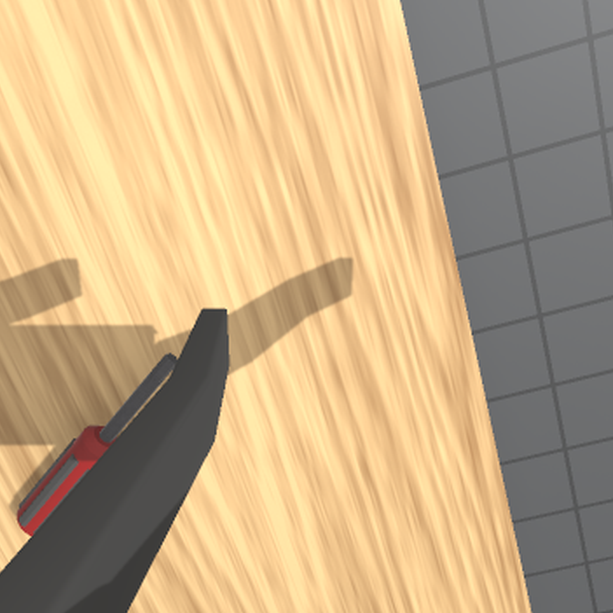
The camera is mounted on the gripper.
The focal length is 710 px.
Q1. If I'm looking through this camera, how far away is the screwdriver near column 84, row 453? Reply in plain English.
A1. Judging by eye, the screwdriver near column 84, row 453 is 10.3 inches from the camera.

Q2. how far away is the spot at column 554, row 74 from the camera in this shot
Reply in plain English.
A2. The scene depth at the spot at column 554, row 74 is 8.8 inches.

Q3. What's the camera depth reading for the spot at column 360, row 573? Reply in plain English.
A3. The camera is separated from the spot at column 360, row 573 by 12.2 inches.

Q4. Depth estimate for the spot at column 311, row 34, please. Reply in plain English.
A4. Along the camera's viewing axis, the spot at column 311, row 34 is 8.4 inches out.

